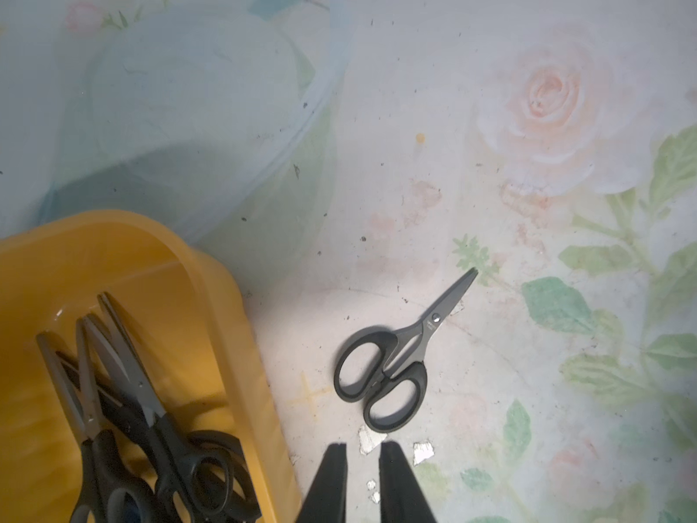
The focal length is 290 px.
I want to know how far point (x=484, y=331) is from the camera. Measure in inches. Approximately 7.4 inches.
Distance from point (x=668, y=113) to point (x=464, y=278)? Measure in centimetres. Around 16.8 centimetres, point to point.
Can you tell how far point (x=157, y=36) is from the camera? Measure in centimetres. 21.7 centimetres.
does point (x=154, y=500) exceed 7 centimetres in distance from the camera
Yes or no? Yes
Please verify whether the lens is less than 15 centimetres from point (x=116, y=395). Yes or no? No
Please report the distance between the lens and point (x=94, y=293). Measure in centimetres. 20.2 centimetres from the camera.
